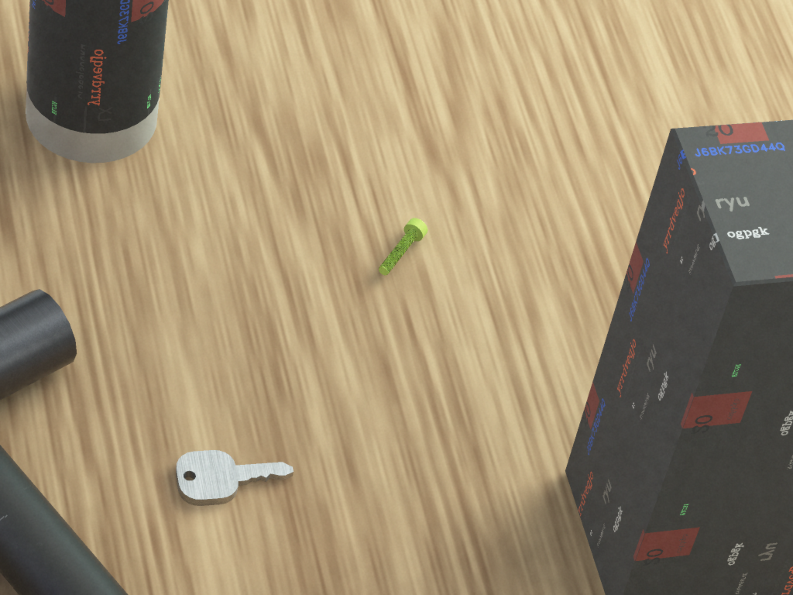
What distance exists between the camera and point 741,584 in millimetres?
821

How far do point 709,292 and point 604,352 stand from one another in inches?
3.78

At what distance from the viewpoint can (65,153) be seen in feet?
3.00

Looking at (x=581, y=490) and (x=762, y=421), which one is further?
(x=581, y=490)

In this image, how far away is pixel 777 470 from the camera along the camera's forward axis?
0.77 metres

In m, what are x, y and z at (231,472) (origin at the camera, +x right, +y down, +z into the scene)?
(-0.053, 0.056, 0.834)

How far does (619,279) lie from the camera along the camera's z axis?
0.92m

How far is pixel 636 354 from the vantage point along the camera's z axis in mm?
778

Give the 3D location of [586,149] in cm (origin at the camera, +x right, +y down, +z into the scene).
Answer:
(7.0, -5.4, 95.5)

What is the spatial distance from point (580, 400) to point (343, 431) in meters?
0.08

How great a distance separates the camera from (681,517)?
0.78 meters

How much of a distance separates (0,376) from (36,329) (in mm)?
19

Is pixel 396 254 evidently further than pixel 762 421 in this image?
Yes

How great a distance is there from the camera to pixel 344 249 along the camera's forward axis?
2.977 feet

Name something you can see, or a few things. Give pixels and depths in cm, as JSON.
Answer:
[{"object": "bolt", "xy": [410, 235], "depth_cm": 90.8}]

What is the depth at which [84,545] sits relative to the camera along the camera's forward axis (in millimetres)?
788

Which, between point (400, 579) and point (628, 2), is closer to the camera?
point (400, 579)

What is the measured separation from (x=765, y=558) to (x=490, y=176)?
197 millimetres
